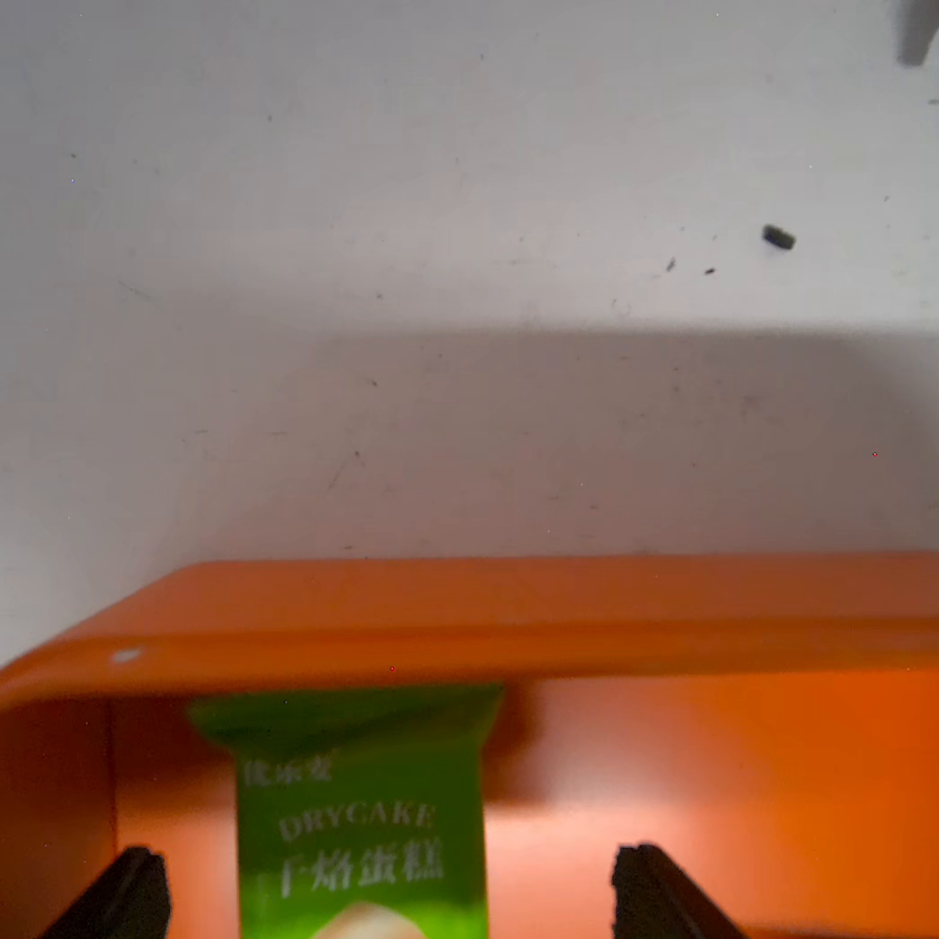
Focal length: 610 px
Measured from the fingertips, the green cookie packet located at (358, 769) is 1.5 cm away.
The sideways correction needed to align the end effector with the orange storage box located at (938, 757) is 11.1 cm to the right.
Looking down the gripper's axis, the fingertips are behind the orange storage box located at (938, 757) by 2.8 cm.
